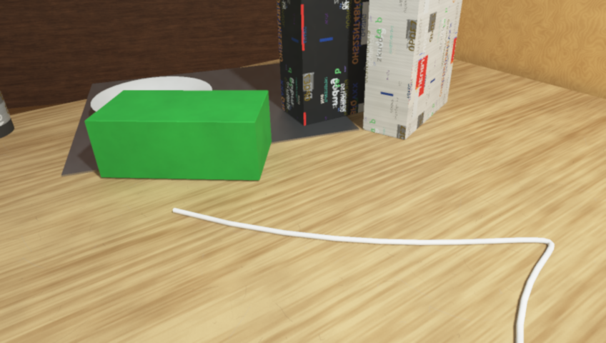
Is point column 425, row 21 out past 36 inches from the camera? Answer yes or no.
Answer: No
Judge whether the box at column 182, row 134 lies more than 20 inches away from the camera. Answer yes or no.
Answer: No
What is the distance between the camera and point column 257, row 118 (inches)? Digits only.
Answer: 17.0
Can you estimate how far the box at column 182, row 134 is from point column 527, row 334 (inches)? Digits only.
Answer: 13.1
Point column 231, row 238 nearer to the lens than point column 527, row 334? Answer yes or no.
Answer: No
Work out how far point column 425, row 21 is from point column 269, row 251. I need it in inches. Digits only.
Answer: 12.0
